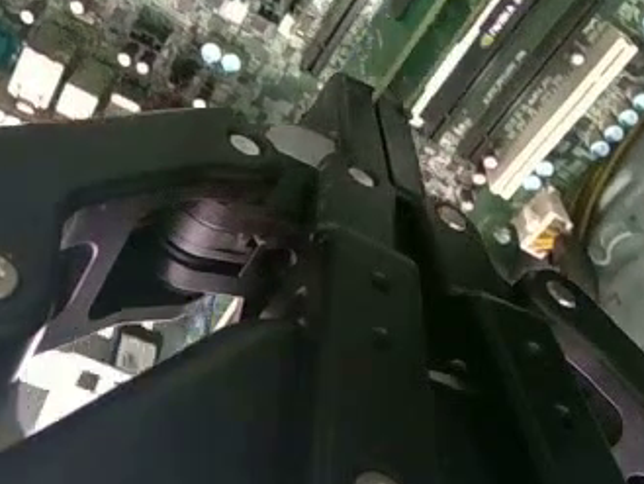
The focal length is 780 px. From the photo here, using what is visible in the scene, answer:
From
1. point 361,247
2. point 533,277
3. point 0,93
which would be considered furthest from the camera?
point 0,93

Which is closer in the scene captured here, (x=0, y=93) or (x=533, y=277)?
(x=533, y=277)

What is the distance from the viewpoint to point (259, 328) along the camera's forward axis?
0.290 ft

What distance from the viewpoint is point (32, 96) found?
0.306 meters

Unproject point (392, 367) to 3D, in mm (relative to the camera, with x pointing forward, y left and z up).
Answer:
(82, -7, -13)

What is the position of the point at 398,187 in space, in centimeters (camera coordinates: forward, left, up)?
(13.4, -1.3, 1.0)

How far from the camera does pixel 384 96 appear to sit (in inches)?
6.36

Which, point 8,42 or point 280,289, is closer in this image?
point 280,289

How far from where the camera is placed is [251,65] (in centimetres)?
32.7

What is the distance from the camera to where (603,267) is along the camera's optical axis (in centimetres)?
33.0

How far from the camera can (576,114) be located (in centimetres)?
32.1

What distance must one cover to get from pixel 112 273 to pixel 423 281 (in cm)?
4.5

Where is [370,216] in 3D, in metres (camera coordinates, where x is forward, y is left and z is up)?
(0.118, -0.007, 0.004)

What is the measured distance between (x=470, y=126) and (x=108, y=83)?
158mm

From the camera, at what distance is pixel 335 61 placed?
12.77 inches

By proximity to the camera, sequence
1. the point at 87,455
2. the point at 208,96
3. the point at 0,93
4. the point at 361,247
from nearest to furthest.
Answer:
1. the point at 87,455
2. the point at 361,247
3. the point at 0,93
4. the point at 208,96

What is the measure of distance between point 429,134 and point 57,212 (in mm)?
269

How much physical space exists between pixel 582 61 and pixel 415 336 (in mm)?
254

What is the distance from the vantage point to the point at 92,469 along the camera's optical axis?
0.065 m

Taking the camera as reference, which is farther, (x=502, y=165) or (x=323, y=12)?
(x=502, y=165)

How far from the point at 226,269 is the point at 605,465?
5.7 cm

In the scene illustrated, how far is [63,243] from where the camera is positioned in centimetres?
8.7
